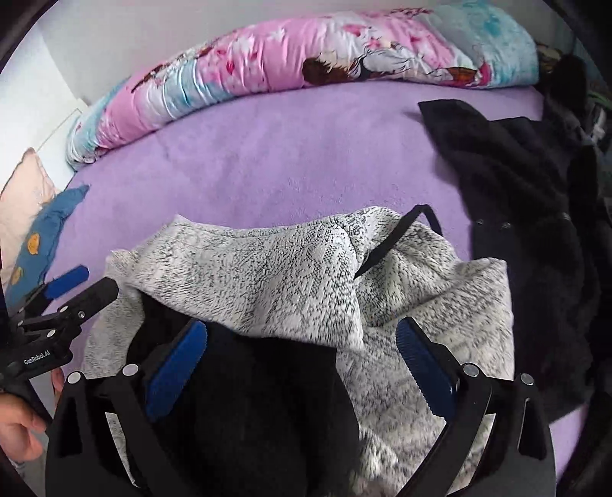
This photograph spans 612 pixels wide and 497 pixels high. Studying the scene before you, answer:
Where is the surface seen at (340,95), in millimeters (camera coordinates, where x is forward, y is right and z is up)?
(433, 86, 363)

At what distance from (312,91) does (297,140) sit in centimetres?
23.3

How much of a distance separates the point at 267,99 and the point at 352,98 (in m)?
0.222

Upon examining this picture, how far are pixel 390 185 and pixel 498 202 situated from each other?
0.153 meters

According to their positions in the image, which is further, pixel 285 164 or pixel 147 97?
pixel 147 97

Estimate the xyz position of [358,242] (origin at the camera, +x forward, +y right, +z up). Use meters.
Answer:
(0.174, 0.043, 0.012)

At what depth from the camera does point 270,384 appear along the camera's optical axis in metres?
0.135

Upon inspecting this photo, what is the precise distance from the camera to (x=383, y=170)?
0.971 feet

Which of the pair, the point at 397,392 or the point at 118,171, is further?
the point at 118,171

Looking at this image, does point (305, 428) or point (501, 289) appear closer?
point (305, 428)

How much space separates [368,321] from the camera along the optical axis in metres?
0.177

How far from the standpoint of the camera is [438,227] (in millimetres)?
228

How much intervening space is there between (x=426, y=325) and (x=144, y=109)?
2.806 ft

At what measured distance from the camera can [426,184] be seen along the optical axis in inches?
10.67

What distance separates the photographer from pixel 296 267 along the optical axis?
0.164m

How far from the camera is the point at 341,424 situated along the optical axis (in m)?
0.116

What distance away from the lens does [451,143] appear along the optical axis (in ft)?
0.910

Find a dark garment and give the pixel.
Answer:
[527, 213]
